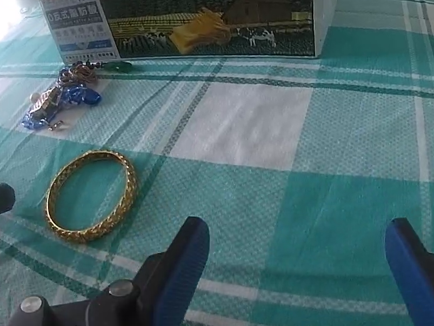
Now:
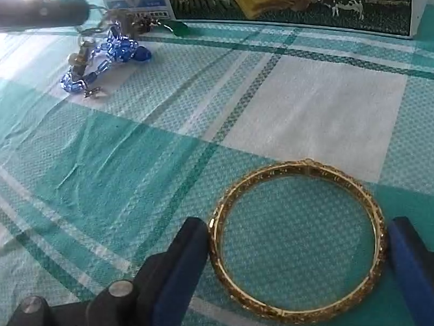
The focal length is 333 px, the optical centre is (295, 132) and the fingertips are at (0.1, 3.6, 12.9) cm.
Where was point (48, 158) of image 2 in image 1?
[24, 183]
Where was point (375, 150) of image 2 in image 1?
[287, 147]
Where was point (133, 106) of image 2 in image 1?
[94, 134]
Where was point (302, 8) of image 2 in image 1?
[225, 42]
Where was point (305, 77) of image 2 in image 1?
[230, 98]
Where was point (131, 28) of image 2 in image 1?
[83, 70]
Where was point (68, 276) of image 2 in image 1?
[56, 273]
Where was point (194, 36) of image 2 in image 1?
[138, 72]
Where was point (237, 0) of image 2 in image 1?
[172, 39]
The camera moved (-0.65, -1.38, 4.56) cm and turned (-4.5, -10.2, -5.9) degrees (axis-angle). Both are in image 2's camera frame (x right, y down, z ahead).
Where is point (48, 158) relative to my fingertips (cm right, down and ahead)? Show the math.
Match in image 1: (24, 183)
Lens distortion: too large to triangulate
Depth by eye ~ 16.8 cm
Right of the camera ~ -15.7 cm
Down from the camera ~ 1.6 cm
From the fingertips = (right, down, depth) - fingertips = (-15.7, 1.6, 16.8) - (0.1, 3.6, 12.9) = (-15.8, -2.0, 3.9) cm
Between the fingers? no
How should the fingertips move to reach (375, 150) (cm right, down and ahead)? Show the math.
Match in image 1: (287, 147)
Lens distortion: small
Corrected for the turn = (287, 147) rotated by (4.5, 10.2, 5.9) degrees = (346, 123)
Parallax in x = 346 - 375 = -29 px
Pixels from centre = 346 - 295 = 51 px
Depth = (focal length * move right - pixels from centre * move ahead) / parallax = (333 * (-0.65) - 51 * 4.56) / (-29) = (-216.45 - 232.56) / (-29) = -449.01 / (-29) = 15.5 cm
Right of the camera = (x - centre x) * depth / focal length = (375 - 295) * 15.5 / 333 = 3.7 cm
Down from the camera = (y - centre y) * depth / focal length = (150 - 132) * 15.5 / 333 = 0.8 cm
From the fingertips = (right, down, depth) - fingertips = (3.7, 0.8, 15.5) - (0.1, 3.6, 12.9) = (3.6, -2.8, 2.6) cm
Between the fingers? no
